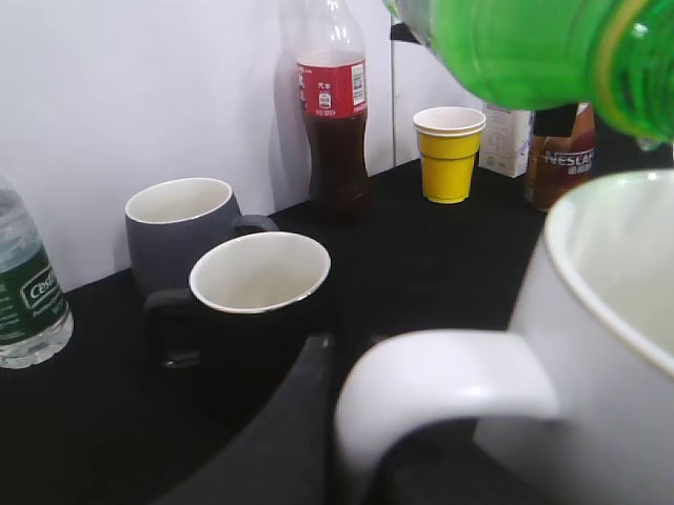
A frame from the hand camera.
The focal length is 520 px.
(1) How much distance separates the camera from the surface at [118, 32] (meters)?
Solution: Somewhere near 0.401 meters.
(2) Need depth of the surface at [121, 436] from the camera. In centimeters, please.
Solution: About 29.7 centimeters from the camera.
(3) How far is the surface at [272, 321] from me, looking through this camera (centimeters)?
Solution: It's about 27.1 centimeters away.
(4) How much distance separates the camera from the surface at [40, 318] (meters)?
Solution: The depth is 0.352 meters.
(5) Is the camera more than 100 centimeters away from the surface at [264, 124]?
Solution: nope
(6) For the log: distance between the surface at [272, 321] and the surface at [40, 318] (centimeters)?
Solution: Looks like 18.4 centimeters.
